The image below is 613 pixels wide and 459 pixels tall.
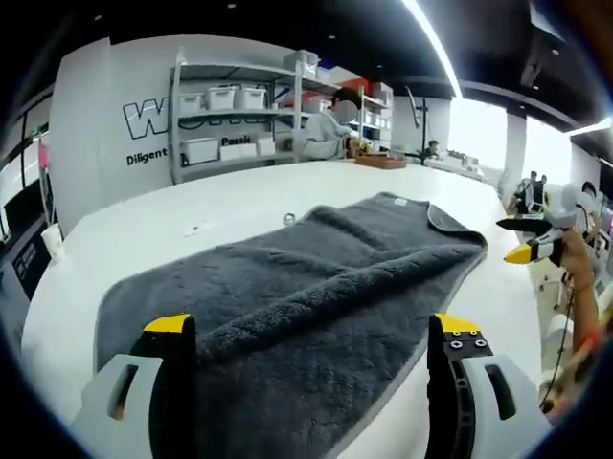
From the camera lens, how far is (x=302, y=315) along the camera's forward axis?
0.164 meters

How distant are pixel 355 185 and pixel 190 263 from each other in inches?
23.73

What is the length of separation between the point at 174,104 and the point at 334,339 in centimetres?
208.4

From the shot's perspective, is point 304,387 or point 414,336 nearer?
point 304,387

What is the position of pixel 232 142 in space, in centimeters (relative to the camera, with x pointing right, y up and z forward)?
(-106.7, 117.5, 245.6)

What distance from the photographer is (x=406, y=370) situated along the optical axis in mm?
122

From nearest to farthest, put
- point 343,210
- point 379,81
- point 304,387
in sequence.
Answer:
point 304,387
point 343,210
point 379,81

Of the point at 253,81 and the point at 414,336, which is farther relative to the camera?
the point at 253,81

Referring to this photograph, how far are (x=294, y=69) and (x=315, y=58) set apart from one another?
36.4 cm

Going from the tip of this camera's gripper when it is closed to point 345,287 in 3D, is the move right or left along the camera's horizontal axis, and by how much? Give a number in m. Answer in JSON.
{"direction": "right", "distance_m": 0.036}

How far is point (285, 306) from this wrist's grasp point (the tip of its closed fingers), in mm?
49

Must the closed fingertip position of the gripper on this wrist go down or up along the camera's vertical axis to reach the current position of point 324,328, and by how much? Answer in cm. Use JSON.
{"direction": "down", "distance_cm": 4.0}

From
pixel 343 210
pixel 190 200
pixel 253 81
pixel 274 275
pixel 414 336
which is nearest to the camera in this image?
pixel 414 336

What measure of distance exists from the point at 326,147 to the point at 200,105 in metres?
1.522

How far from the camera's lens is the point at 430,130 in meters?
4.579

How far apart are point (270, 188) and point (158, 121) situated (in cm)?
223.6

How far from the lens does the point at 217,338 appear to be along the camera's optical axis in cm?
13.2

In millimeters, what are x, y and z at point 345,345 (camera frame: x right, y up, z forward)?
(30, -99, 151)

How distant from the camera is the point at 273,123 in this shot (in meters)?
2.742

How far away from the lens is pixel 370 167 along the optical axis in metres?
1.180

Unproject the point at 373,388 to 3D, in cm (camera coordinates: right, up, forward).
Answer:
(4.7, -11.9, 11.2)

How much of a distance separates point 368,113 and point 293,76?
187.5 centimetres

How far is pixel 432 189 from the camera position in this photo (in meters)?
0.729

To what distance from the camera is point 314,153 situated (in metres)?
1.405

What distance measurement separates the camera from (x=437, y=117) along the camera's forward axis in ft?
14.143

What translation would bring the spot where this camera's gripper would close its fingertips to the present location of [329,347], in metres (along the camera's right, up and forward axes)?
(0.018, -0.049, 0.025)

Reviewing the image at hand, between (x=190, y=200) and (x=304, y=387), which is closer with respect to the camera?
(x=304, y=387)
